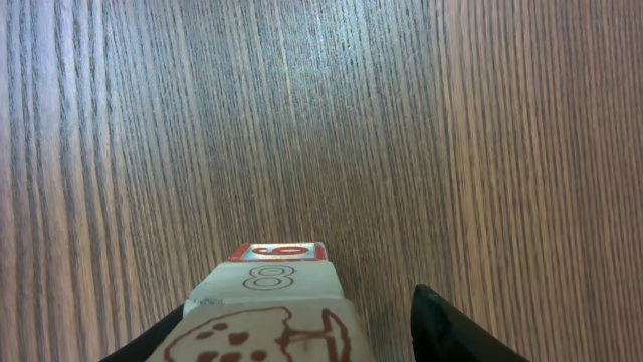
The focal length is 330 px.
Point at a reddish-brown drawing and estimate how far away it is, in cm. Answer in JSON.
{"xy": [251, 341], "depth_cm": 4.9}
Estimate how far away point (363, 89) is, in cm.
12.2
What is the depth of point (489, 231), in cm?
12.3
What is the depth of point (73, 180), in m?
0.119
